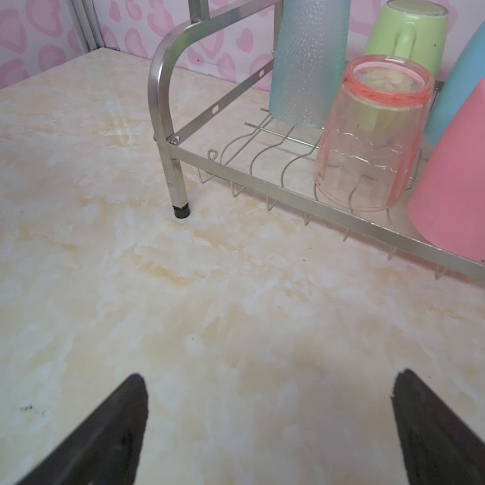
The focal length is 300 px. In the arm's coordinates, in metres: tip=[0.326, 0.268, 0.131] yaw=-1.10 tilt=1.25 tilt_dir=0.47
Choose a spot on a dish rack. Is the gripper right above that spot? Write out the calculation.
Dish rack: pixel (166, 71)
Where the gripper would land: (263, 459)
Error right in the picture: about -0.076 m
Error up in the picture: about 0.209 m
Picture right, in the arm's axes = (cos(yaw), sin(yaw)) = (cos(-1.10), sin(-1.10)) = (0.454, -0.891)
Picture up, in the arm's axes = (-sin(yaw), cos(yaw)) = (0.891, 0.454)
Move = error right * picture right + error up * picture up = -0.076 * (0.454, -0.891) + 0.209 * (0.891, 0.454) = (0.152, 0.163) m
Goal = tip + move = (0.326, 0.268) + (0.152, 0.163) = (0.478, 0.431) m
Distance to move = sqrt(0.152^2 + 0.163^2) = 0.223 m
Lined up (within 0.02 m)? 0.223 >= 0.02, so no
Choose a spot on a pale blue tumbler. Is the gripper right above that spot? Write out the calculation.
Pale blue tumbler: pixel (307, 53)
Where the gripper would land: (263, 459)
Error right in the picture: about 0.041 m
Error up in the picture: about 0.274 m
Picture right, in the arm's axes = (cos(yaw), sin(yaw)) = (cos(-1.10), sin(-1.10)) = (0.454, -0.891)
Picture up, in the arm's axes = (-sin(yaw), cos(yaw)) = (0.891, 0.454)
Move = error right * picture right + error up * picture up = 0.041 * (0.454, -0.891) + 0.274 * (0.891, 0.454) = (0.263, 0.088) m
Goal = tip + move = (0.326, 0.268) + (0.263, 0.088) = (0.589, 0.356) m
Distance to move = sqrt(0.263^2 + 0.088^2) = 0.277 m
Lined up (within 0.02 m)? 0.277 >= 0.02, so no
